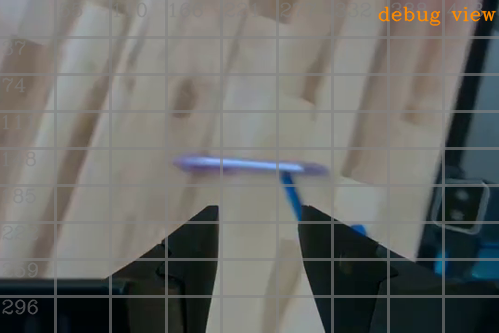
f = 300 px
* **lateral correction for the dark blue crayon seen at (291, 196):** Right
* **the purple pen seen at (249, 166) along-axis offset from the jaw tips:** 15 cm
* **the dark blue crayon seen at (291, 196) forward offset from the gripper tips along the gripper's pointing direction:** 15 cm
